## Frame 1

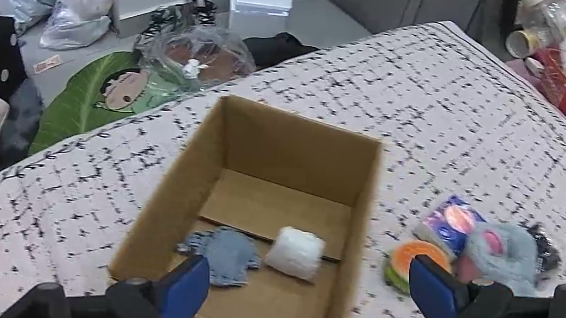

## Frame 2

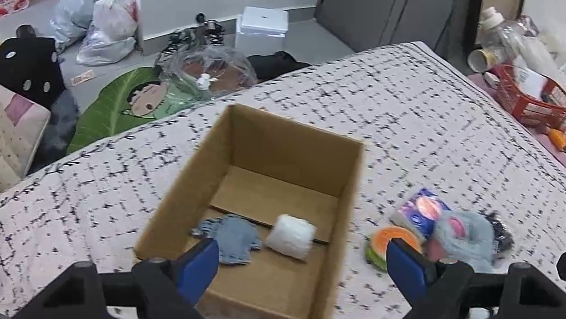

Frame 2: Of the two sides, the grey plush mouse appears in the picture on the right.
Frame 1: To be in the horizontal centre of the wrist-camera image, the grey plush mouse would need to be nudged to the left.
